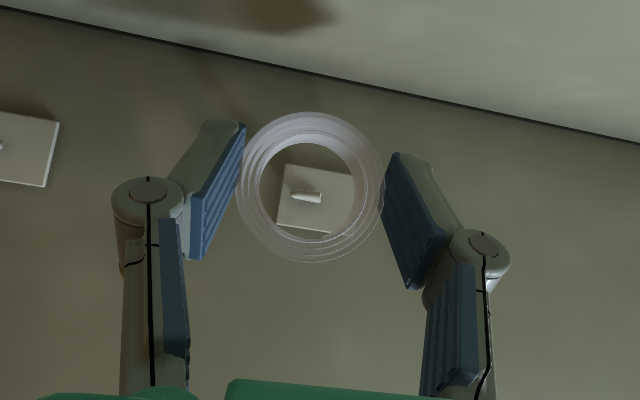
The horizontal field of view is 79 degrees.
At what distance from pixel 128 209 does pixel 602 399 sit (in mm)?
230

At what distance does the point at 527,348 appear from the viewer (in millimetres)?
187

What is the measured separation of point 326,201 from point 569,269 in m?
0.127

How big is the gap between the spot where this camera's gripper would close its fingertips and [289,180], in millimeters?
49

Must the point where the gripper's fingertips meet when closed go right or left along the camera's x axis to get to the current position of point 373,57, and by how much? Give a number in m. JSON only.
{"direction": "right", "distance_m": 0.023}

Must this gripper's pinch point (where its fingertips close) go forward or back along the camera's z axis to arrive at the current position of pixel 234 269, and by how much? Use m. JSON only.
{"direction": "forward", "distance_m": 0.043}

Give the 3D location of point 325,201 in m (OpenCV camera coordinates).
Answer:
(0.002, 0.001, 0.176)

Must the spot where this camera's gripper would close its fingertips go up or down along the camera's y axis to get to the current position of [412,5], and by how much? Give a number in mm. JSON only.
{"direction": "up", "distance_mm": 55}

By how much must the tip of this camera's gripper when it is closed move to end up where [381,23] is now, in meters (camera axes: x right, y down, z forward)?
(0.023, -0.054, 0.007)

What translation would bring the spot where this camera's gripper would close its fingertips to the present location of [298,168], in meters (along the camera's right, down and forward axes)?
(-0.008, -0.008, 0.049)

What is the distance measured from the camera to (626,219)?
20.1 centimetres

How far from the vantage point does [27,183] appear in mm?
158

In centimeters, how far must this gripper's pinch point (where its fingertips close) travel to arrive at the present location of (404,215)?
3.1

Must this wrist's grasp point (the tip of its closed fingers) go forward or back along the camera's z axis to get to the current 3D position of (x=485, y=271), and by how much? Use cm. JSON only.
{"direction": "back", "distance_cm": 3.5}

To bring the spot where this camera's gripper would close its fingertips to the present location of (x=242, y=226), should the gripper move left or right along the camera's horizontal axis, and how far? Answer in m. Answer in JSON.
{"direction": "left", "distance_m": 0.032}

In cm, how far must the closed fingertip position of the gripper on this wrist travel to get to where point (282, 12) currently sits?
6.1

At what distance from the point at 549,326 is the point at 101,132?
22.5 cm

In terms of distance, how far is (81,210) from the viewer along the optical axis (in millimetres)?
162

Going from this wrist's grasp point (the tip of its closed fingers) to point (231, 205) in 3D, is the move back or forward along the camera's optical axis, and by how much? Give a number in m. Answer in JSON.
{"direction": "forward", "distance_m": 0.045}

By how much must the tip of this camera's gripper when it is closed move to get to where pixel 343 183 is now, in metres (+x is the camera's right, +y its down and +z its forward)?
(0.012, -0.002, 0.051)
